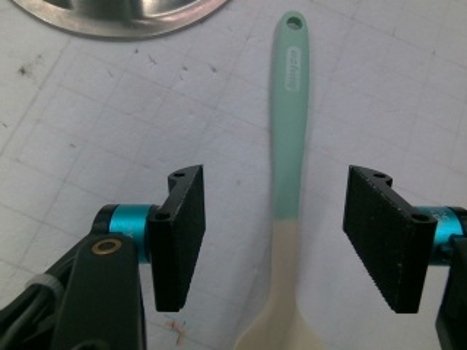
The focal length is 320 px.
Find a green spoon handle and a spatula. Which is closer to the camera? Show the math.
Green spoon handle: at (291, 54), depth: about 16.0 cm
Spatula: at (278, 331), depth: about 13.5 cm
Comparison: 13.5 < 16.0
Closer to the camera: spatula
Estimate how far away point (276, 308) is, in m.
0.14
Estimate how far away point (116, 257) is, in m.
0.06
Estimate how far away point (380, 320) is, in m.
0.14
